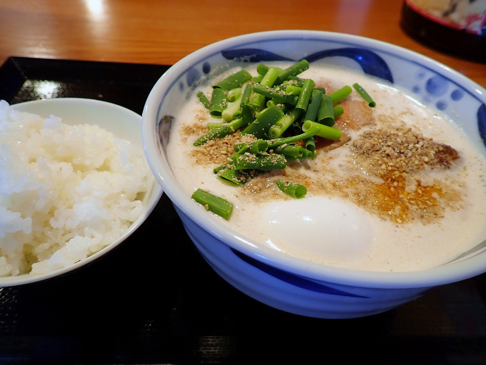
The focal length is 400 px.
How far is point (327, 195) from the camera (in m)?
0.190
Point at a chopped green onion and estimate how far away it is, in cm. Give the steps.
Position in the image: (228, 126)
Edges: (194, 145), (253, 108)
Apparent span = √((253 - 194)² + (145 - 108)²) = 70 px
True span ≈ 3.8 cm
Distance from the camera = focal length · true span / apparent span = 400 · 3.8 / 70 = 21.7 cm
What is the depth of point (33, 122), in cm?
24.2
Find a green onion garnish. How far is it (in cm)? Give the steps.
Position in the image: (260, 162)
Edges: (235, 162), (286, 161)
Apparent span = √((286 - 235)² + (162 - 161)²) = 51 px
True span ≈ 2.5 cm
Distance from the camera = focal length · true span / apparent span = 400 · 2.5 / 51 = 19.6 cm
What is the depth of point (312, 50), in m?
0.272
